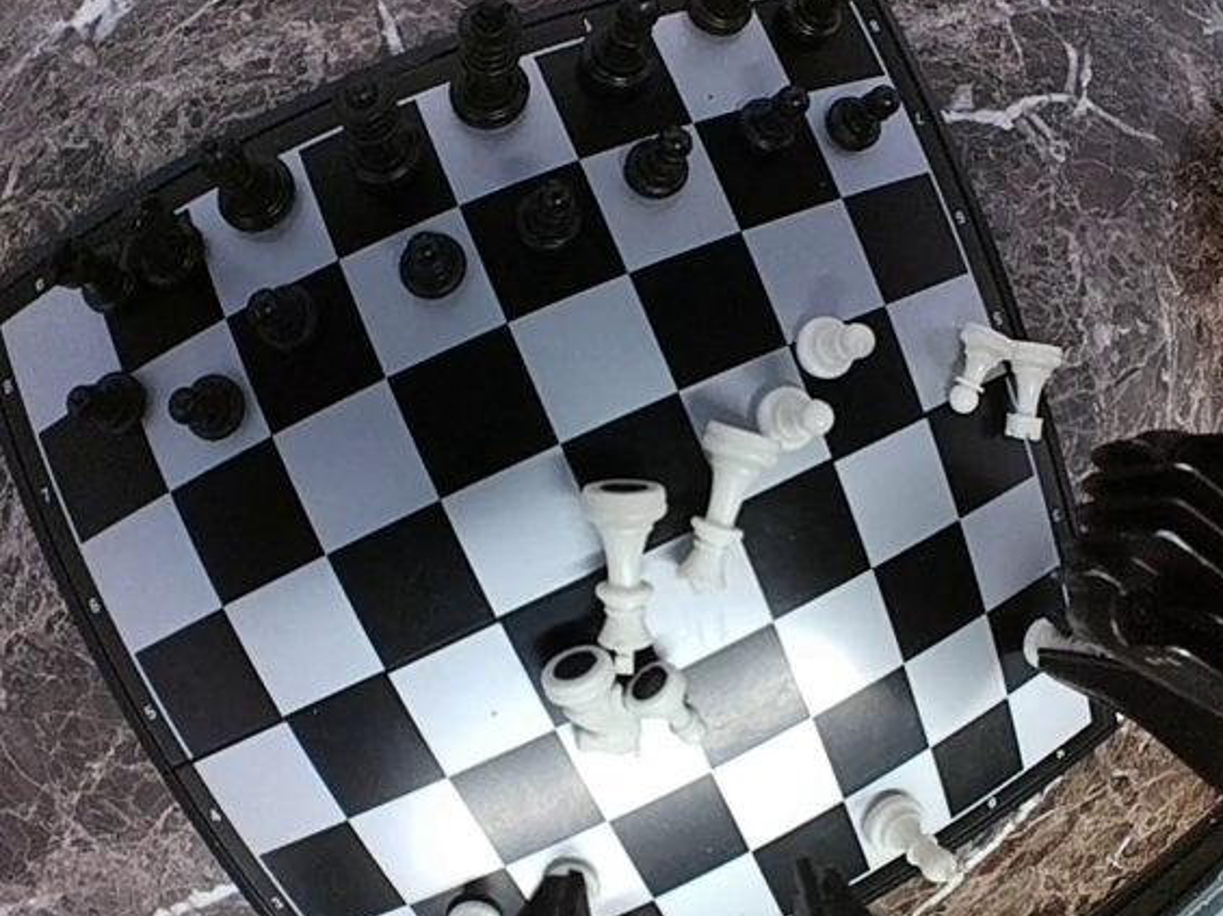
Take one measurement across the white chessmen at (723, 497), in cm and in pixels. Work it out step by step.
Actual size ~ 3.9 cm
Endpoints: (693, 588), (745, 432)
Apparent size = sqrt((745 - 693)**2 + (588 - 432)**2) = 164 px
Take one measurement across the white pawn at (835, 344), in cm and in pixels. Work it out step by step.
Actual size ~ 1.5 cm
Endpoints: (835, 319), (835, 377)
Apparent size = 377 - 319 = 58 px
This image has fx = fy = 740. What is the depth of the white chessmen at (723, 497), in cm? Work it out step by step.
Distance = focal length * actual size / apparent size = 740 * 3.9 / 164 = 17.6 cm
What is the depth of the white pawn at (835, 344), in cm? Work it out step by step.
Distance = focal length * actual size / apparent size = 740 * 1.5 / 58 = 19.1 cm
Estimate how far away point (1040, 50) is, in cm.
21.4
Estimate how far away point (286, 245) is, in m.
0.154
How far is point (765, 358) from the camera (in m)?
0.185
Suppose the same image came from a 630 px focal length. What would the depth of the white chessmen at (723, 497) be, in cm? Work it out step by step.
Distance = focal length * actual size / apparent size = 630 * 3.9 / 164 = 15.0 cm
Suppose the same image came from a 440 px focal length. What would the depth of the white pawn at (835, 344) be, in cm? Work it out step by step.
Distance = focal length * actual size / apparent size = 440 * 1.5 / 58 = 11.4 cm
